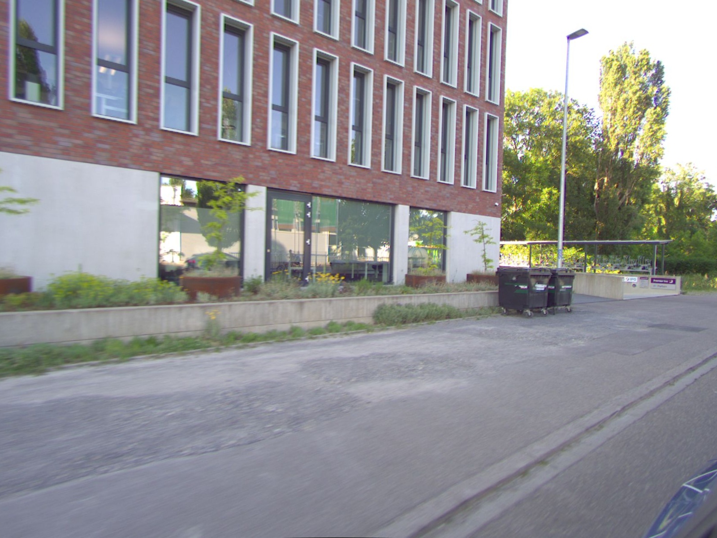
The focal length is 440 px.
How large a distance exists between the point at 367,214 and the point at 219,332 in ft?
107

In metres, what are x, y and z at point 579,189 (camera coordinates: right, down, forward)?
(26.70, -9.27, 54.85)

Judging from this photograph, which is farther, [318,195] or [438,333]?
[318,195]

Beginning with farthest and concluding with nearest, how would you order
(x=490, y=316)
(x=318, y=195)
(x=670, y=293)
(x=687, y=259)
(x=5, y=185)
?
(x=687, y=259), (x=670, y=293), (x=318, y=195), (x=490, y=316), (x=5, y=185)

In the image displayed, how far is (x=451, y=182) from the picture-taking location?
16.3 metres

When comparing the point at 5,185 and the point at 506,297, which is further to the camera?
the point at 506,297

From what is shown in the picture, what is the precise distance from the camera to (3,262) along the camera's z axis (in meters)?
8.11

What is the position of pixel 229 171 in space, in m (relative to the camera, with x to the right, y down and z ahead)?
(-3.19, -2.32, 10.87)

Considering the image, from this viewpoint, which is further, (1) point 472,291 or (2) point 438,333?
(1) point 472,291

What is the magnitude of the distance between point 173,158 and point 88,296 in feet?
14.0

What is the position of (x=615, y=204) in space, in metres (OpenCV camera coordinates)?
(30.64, -7.38, 54.40)

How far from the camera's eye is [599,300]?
1827 centimetres

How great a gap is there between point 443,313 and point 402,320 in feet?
4.62

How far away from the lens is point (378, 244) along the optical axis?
47.6 feet

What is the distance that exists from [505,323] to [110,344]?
8.13 m

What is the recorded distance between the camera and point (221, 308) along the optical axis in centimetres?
778

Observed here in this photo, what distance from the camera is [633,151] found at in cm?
5513

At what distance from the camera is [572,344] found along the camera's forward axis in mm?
8108

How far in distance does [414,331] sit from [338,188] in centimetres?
549

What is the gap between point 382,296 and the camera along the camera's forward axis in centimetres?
1025

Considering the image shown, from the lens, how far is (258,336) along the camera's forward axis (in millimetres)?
7778

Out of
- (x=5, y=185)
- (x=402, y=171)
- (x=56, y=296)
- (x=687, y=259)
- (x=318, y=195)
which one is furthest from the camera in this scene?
(x=687, y=259)

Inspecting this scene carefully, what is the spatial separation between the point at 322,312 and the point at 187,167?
465 centimetres
